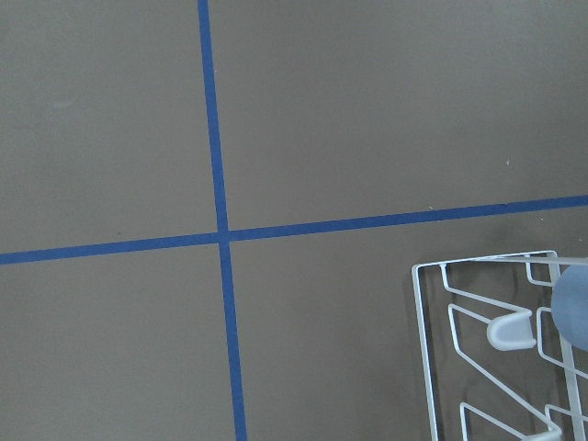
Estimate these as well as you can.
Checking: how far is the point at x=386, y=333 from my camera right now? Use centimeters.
About 39.6 cm
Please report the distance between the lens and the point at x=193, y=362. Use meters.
About 0.395 m
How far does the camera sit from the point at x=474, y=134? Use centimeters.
About 41.0 cm
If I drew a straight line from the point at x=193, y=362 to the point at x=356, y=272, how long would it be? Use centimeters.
About 17.3 cm
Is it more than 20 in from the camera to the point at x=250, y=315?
No
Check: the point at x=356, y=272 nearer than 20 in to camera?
Yes
